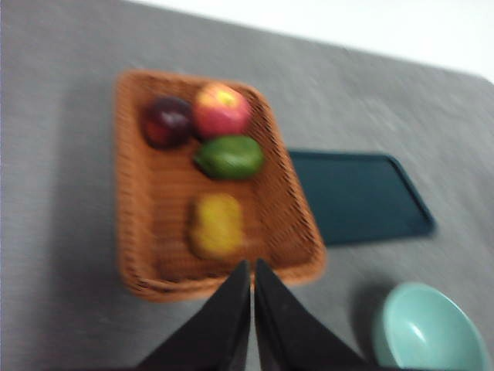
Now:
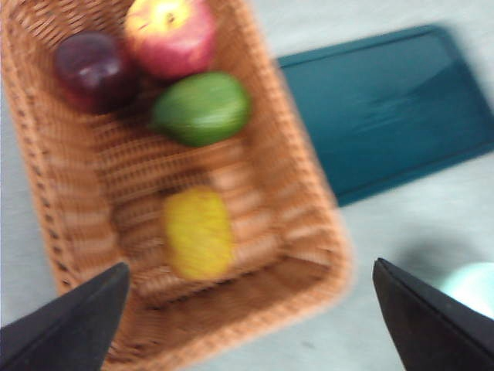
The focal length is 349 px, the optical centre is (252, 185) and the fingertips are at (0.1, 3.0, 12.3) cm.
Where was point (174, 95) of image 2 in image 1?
[218, 142]
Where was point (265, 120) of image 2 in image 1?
[272, 170]
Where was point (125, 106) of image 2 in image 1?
[177, 149]
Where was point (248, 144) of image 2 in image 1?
[256, 189]
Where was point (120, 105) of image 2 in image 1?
[175, 147]
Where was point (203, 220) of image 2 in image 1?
[226, 209]
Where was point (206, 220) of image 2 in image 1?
[228, 210]
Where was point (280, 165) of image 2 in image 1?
[278, 198]
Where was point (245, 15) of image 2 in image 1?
[270, 115]
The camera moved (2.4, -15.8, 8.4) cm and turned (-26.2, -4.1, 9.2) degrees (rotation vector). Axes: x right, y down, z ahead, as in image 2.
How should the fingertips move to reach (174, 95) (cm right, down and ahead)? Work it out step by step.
Same point in image 1: (218, 142)
Lens distortion: small
Without the rotation = (218, 142) rotated by (26.2, 4.1, -9.2) degrees = (218, -36)
Disparity in y = -36 - 95 = -131 px
Pixels from centre = -36 - 185 = -221 px
Depth = (focal length × move down - pixels from centre × move ahead) / disparity = (349 × (-15.8) - (-221) × 8.4) / (-131) = (-5514.2 - (-1856.4)) / (-131) = -3657.8 / (-131) = 27.9 cm
Right of the camera = (x - centre x) × depth / focal length = (174 - 252) × 27.9 / 349 = -6.2 cm
Down from the camera = (y - centre y) × depth / focal length = (95 - 185) × 27.9 / 349 = -7.2 cm
From the fingertips = (right, down, depth) - fingertips = (-6.2, -7.2, 27.9) - (0.1, 3.0, 12.3) = (-6.3, -10.2, 15.6) cm
Between the fingers? no
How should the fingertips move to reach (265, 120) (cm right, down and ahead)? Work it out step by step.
Same point in image 1: (272, 170)
Lens distortion: small
Without the rotation = (272, 170) rotated by (26.2, 4.1, -9.2) degrees = (285, -12)
Disparity in y = -12 - 120 = -132 px
Pixels from centre = -12 - 185 = -197 px
Depth = (focal length × move down - pixels from centre × move ahead) / disparity = (349 × (-15.8) - (-197) × 8.4) / (-132) = (-5514.2 - (-1654.8)) / (-132) = -3859.4 / (-132) = 29.2 cm
Right of the camera = (x - centre x) × depth / focal length = (265 - 252) × 29.2 / 349 = 1.1 cm
Down from the camera = (y - centre y) × depth / focal length = (120 - 185) × 29.2 / 349 = -5.4 cm
From the fingertips = (right, down, depth) - fingertips = (1.1, -5.4, 29.2) - (0.1, 3.0, 12.3) = (1.0, -8.4, 16.9) cm
Between the fingers? no
